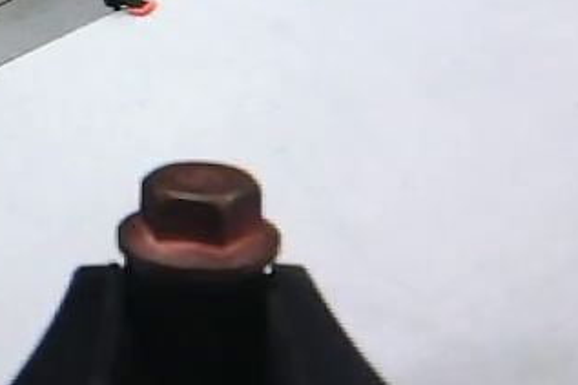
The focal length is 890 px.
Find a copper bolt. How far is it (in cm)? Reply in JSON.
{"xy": [201, 223], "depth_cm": 10.2}
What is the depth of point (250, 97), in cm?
57.4
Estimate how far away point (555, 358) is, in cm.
37.7
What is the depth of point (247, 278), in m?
0.102
